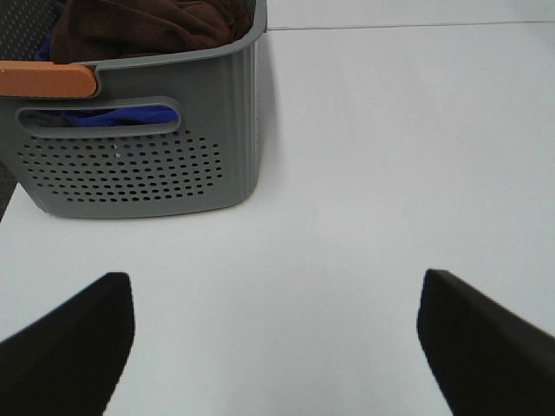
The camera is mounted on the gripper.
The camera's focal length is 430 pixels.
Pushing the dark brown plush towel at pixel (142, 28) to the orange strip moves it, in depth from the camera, closer
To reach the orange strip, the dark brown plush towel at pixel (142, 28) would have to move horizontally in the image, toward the left.
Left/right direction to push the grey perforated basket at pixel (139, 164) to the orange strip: left.
